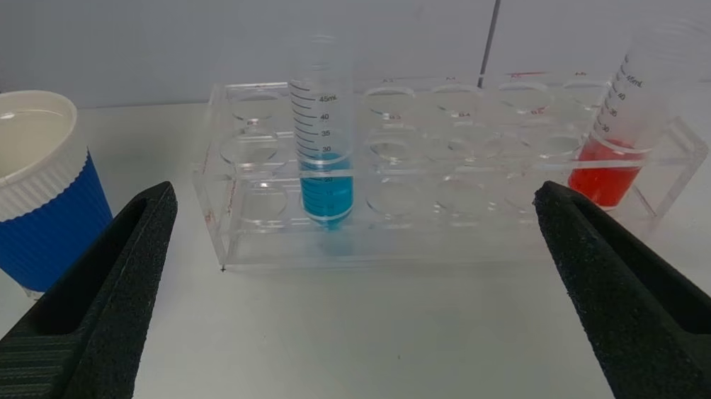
how far the spot at pixel (502, 382) from the cup at (3, 183)

~25.2 cm

So is the cup at (3, 183) further from the camera than 40 cm, would you say? Write 1 for yes and 0 for no.

0

What is the distance between the camera and the spot at pixel (301, 293)?

~26.4 cm

What distance is there between the spot at pixel (301, 293) and the spot at pixel (227, 332)?

~4.7 cm

How far does the spot at pixel (302, 326) lie from the point of view of this shot?

~24.8 cm

How far apart, point to point, are the spot at pixel (103, 68) and the spot at pixel (142, 180)?

~11.3 cm

In this picture, how far from the camera is the spot at pixel (502, 382)?

~22.6 cm

